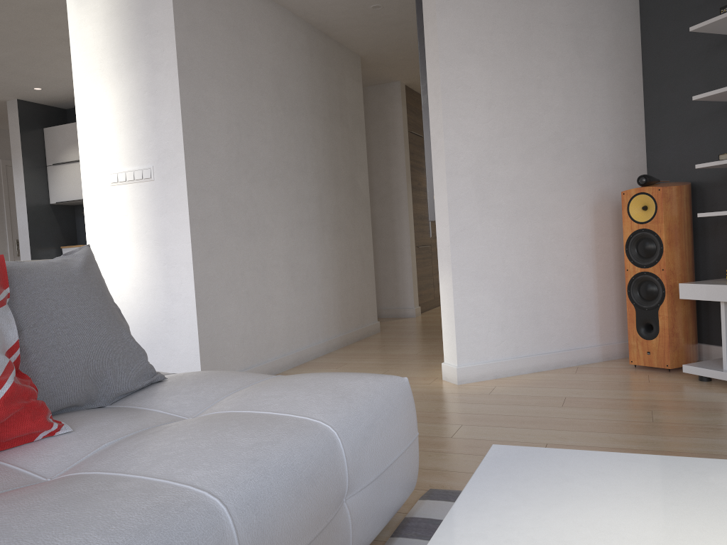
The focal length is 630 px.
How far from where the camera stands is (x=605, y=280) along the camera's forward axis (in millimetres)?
3839

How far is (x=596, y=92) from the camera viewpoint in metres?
3.79

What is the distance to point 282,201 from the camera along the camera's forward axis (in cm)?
429

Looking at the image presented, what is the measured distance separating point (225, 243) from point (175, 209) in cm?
37

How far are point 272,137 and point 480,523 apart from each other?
12.2 ft

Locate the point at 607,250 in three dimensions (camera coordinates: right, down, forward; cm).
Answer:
(149, -13, 384)

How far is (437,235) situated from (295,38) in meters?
2.00

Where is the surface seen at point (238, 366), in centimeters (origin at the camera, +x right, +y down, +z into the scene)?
(-74, 56, 373)

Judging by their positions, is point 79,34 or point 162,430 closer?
point 162,430

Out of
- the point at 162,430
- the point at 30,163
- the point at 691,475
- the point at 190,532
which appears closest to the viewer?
the point at 691,475

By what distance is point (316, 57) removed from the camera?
4.85m

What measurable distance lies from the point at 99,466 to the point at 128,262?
8.46 ft

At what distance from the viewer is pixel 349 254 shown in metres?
5.25

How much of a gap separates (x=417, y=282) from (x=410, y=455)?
514 cm

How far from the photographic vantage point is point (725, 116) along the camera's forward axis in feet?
11.2

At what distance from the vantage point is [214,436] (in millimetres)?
1265

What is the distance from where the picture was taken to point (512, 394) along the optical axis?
318cm

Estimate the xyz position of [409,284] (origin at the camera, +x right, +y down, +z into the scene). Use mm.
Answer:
(489, 125, 6719)

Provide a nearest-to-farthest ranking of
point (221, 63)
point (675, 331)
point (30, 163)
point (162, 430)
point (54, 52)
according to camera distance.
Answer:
point (162, 430)
point (675, 331)
point (221, 63)
point (54, 52)
point (30, 163)

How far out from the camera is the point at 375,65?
599 cm

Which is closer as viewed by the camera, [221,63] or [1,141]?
[221,63]

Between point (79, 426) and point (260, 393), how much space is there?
43cm

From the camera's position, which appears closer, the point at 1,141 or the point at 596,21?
the point at 596,21
